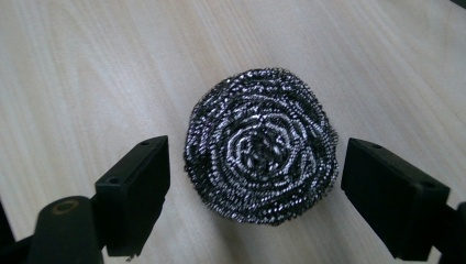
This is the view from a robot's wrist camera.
> In this picture, how far from the camera is the round steel-wool scourer? Answer in centimetres. Tell me briefly.
The distance between the lens and the round steel-wool scourer is 8.4 cm.
> Planning a pinch grasp: is the round steel-wool scourer narrower than the 12 cm finger gap? Answer yes or no.
yes
